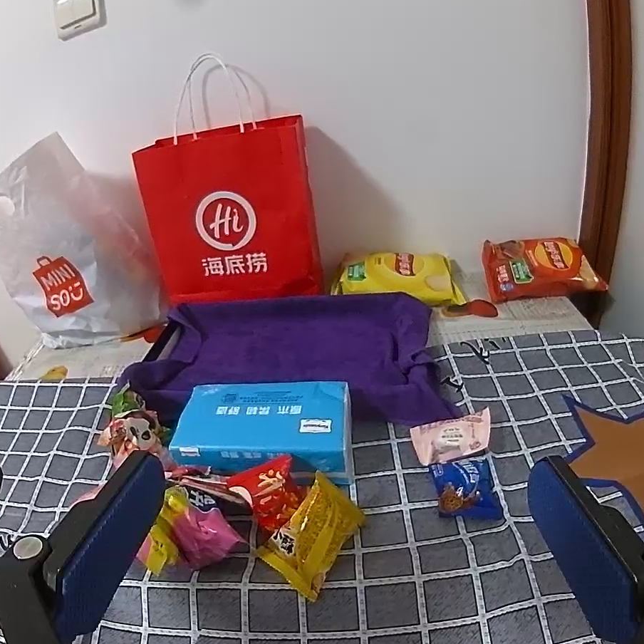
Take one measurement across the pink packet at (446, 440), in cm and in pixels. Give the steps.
Physical size ≈ 7.3 cm
Edges: (414, 449), (490, 429)
Size in pixels = sqrt((490 - 414)^2 + (449 - 429)^2) = 79 px
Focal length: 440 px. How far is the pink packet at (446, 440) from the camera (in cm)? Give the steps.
Distance from the camera = focal length * physical size / size in pixels = 440 * 7.3 / 79 = 40.7 cm
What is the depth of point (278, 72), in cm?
54.5
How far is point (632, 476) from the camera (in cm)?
32.6
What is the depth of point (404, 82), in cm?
55.9
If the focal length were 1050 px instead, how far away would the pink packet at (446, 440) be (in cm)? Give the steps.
Distance from the camera = focal length * physical size / size in pixels = 1050 * 7.3 / 79 = 97.0 cm
